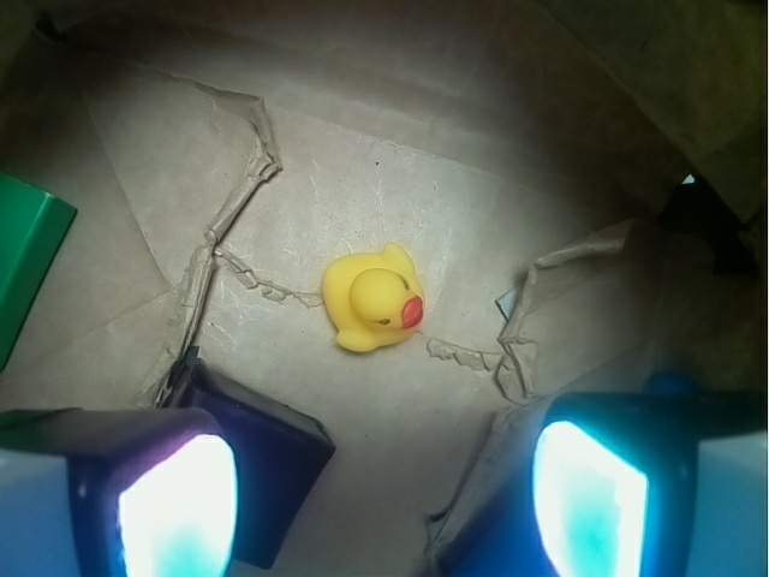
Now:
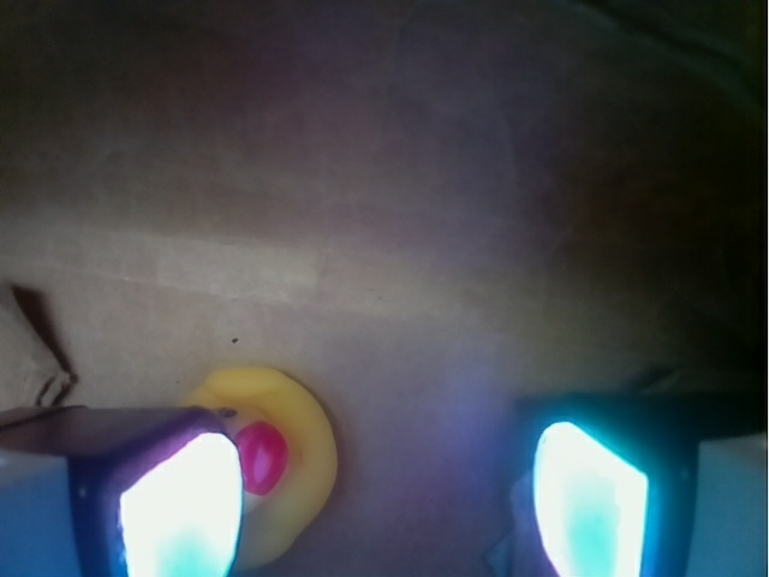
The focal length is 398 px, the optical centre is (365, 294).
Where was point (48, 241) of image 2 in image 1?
[275, 92]
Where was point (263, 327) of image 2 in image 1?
[393, 159]
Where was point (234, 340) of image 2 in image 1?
[377, 163]
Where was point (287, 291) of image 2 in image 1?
[409, 143]
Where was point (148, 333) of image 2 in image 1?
[328, 152]
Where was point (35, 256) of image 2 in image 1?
[265, 99]
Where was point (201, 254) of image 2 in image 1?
[365, 115]
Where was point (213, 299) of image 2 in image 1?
[368, 140]
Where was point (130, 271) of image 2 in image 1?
[323, 117]
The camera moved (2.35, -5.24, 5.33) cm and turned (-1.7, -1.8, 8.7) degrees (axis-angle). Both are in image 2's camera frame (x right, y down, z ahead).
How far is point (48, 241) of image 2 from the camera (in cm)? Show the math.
Match in image 1: (275, 92)
Lens distortion: too large to triangulate
Estimated depth ≈ 6.8 cm
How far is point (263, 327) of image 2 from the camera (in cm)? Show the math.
Match in image 1: (393, 159)
Lens distortion: small
Corrected for the turn = (393, 159) rotated by (1.7, 1.8, -8.7) degrees = (384, 142)
Parallax in y = 142 − 327 = -185 px
Pixels from centre = 142 − 294 = -152 px
Depth = (focal length × move down − pixels from centre × move ahead) ÷ parallax = (398 × (-5.24) − (-152) × 5.33) ÷ (-185) = (-2085.52 − (-810.16)) ÷ (-185) = -1275.36 ÷ (-185) = 6.9 cm
